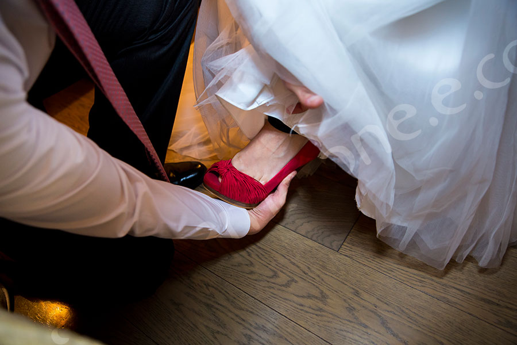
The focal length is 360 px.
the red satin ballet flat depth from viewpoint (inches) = 26.8
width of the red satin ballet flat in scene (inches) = 3.9
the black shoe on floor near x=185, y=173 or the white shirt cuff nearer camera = white shirt cuff
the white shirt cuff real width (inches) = 2.7
